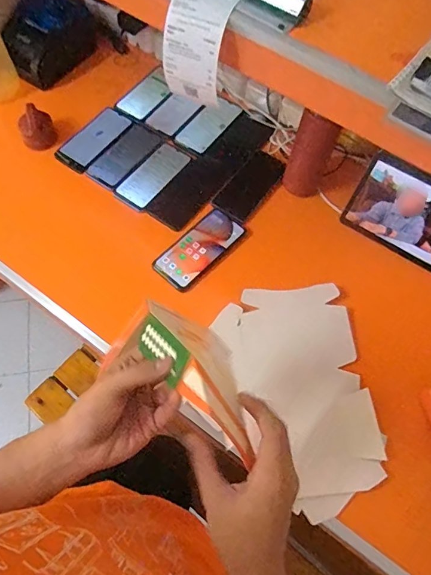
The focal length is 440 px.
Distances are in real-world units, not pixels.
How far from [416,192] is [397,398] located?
0.32 metres

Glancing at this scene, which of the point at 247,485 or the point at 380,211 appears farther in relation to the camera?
the point at 380,211

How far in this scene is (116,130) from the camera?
870mm

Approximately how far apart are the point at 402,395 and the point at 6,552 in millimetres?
605

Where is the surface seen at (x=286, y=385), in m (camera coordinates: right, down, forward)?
(0.110, 0.155, 0.686)

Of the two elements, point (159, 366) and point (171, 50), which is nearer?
point (159, 366)

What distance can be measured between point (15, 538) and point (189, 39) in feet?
1.83

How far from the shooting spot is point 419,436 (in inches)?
26.23

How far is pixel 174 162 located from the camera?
2.750 ft

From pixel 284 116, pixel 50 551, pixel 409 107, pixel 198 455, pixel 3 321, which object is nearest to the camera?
pixel 50 551

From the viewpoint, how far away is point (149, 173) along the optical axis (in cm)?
83.0

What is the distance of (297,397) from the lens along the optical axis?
68.1cm

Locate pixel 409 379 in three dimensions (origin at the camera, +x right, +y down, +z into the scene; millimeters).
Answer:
(303, 146, 703)

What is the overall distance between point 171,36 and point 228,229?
1.044 ft

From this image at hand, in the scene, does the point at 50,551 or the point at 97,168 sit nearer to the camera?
the point at 50,551

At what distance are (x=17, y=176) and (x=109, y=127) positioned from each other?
558 millimetres

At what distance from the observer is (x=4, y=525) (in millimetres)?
282

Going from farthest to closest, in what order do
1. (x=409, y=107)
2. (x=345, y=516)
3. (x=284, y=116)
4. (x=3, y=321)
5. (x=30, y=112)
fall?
(x=3, y=321)
(x=284, y=116)
(x=30, y=112)
(x=345, y=516)
(x=409, y=107)

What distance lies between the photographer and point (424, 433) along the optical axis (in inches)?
26.11

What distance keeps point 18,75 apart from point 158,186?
0.39 m

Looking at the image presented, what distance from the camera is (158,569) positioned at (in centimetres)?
34.5

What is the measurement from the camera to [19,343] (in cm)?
150.3

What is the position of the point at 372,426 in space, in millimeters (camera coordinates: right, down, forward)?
(228, 205, 646)
